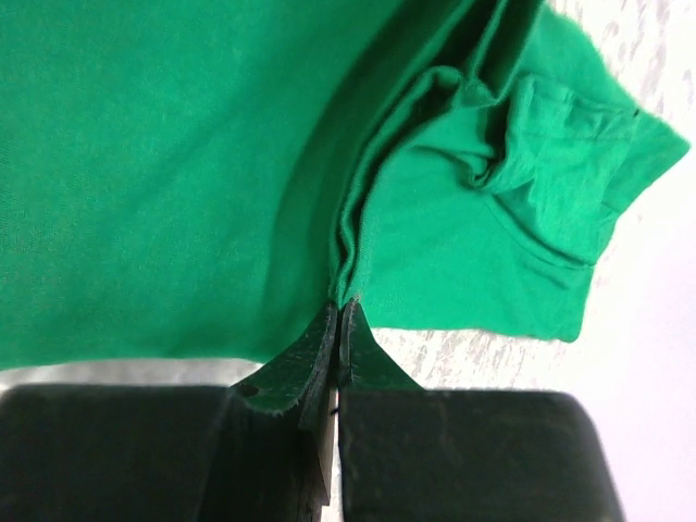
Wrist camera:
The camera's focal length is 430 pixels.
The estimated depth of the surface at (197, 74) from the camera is fourteen centimetres.
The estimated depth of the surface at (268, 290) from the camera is eighteen centimetres.
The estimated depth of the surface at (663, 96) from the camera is thirty-seven centimetres.
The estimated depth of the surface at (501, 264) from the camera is twenty-eight centimetres.
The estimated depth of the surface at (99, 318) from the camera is fifteen centimetres.
